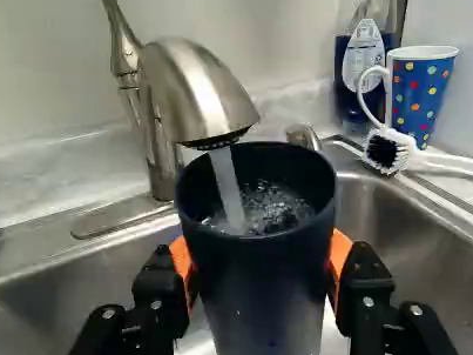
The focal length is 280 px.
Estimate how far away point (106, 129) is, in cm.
39.8
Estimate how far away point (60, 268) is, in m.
0.320
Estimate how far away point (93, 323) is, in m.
0.115
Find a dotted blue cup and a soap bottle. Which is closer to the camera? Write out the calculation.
Dotted blue cup: pixel (419, 68), depth ≈ 36.7 cm
Soap bottle: pixel (364, 40), depth ≈ 42.5 cm
Compare the depths: 36.7 < 42.5
Answer: dotted blue cup
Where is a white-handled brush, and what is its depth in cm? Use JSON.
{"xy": [391, 151], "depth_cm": 37.6}
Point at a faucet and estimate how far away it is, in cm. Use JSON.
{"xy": [182, 95], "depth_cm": 14.5}
